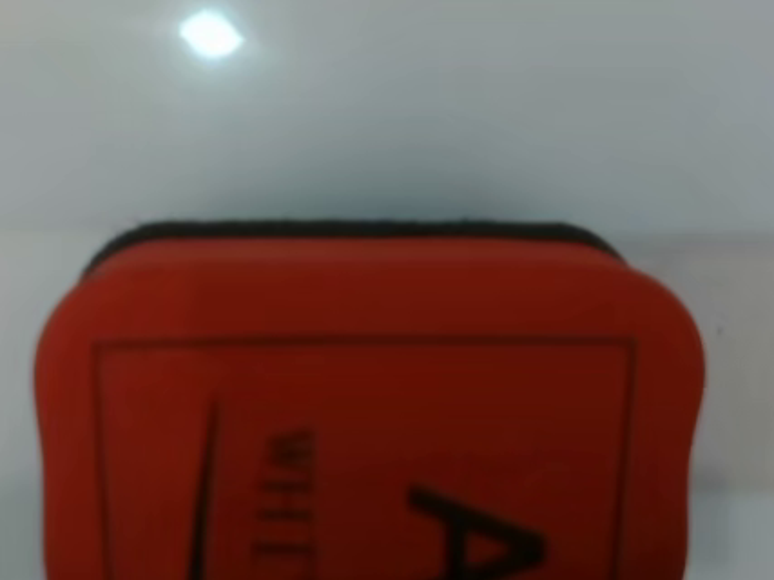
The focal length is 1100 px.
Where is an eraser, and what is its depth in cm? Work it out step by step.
Pixel: (367, 544)
Opposite edges: (44, 537), (686, 537)
Size in pixels = 686 − 44 = 642 px
True size ≈ 5.3 cm
Depth = focal length × true size / size in pixels = 1100 × 5.3 / 642 = 9.1 cm
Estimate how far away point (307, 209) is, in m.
0.142
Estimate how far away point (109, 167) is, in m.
0.141
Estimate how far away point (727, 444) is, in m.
0.152
